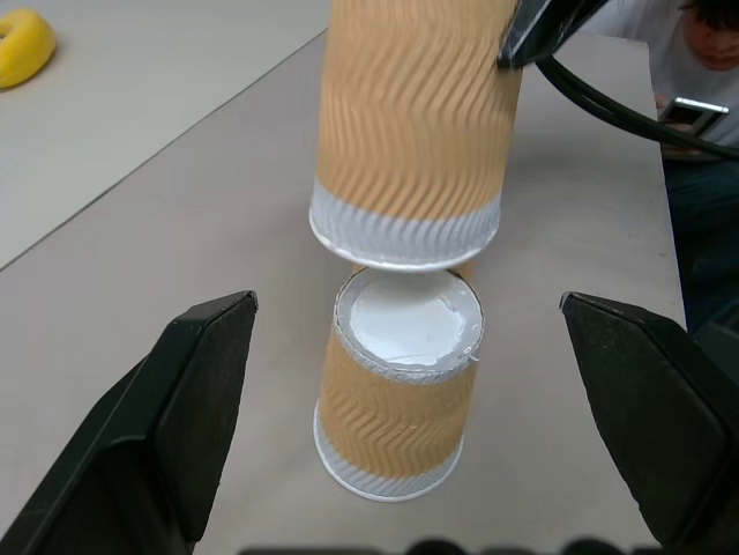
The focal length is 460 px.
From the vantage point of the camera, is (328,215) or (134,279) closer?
(328,215)

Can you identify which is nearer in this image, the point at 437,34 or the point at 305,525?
the point at 437,34

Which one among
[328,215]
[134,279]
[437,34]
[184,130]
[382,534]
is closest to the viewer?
[437,34]

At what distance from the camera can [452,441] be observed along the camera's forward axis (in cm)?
17.7

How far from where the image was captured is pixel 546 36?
4.25 inches

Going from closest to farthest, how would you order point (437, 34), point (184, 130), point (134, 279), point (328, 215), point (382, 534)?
point (437, 34) → point (328, 215) → point (382, 534) → point (134, 279) → point (184, 130)

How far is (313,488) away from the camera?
183 mm

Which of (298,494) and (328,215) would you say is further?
(298,494)

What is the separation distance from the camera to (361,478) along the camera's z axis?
0.183m

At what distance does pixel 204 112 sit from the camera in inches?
15.51

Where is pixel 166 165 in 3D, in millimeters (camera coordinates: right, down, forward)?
(-151, -84, 338)

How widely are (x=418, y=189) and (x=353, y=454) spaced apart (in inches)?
4.35

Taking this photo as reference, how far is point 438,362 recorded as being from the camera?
0.145 m

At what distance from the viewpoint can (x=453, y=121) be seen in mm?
114

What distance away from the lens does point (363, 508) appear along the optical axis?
7.03 inches

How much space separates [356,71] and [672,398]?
0.096 m

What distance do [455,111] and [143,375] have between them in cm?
9.1

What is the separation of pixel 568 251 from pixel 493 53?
0.216 meters

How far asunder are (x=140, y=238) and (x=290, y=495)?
0.188 metres

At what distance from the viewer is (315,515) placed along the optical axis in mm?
176

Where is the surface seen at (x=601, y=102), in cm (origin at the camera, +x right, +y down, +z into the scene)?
(11.8, -9.0, 23.1)

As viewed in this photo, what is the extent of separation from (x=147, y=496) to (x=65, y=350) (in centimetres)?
20.4

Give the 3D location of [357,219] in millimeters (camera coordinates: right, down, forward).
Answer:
(-4, -17, 130)
